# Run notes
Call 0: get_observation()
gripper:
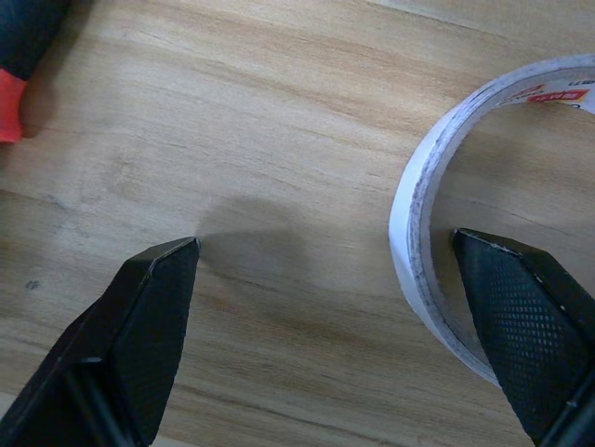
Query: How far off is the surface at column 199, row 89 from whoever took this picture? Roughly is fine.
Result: 107 mm
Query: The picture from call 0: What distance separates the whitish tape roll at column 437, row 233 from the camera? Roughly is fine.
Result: 104 mm
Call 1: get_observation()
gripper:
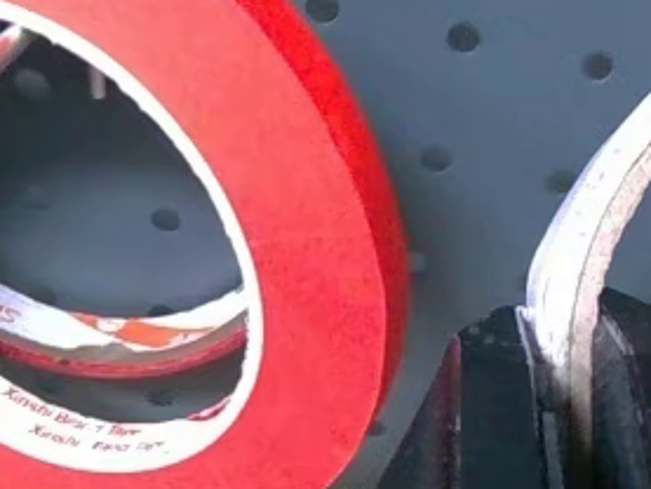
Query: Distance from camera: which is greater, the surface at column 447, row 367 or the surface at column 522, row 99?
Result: The surface at column 522, row 99
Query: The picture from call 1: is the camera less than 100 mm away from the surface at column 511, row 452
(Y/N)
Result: Y
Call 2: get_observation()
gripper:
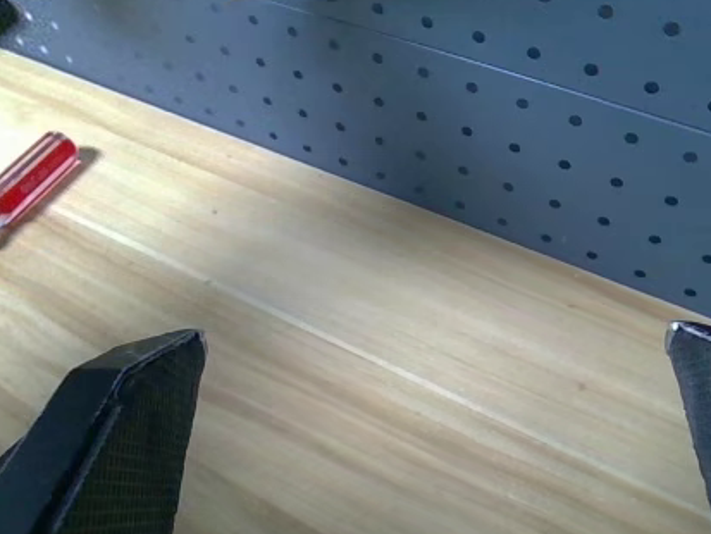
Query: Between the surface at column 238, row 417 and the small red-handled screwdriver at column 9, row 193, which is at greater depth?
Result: The small red-handled screwdriver at column 9, row 193
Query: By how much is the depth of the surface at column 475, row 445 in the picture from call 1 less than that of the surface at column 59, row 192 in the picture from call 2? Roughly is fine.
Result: 331 mm
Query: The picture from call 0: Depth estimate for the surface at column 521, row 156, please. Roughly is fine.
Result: 104 mm
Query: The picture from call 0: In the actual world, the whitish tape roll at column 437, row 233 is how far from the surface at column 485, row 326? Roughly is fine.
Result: 29 mm
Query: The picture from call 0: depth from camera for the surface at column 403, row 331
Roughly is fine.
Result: 104 mm
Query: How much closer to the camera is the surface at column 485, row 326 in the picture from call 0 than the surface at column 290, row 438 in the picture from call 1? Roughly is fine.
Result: 78 mm
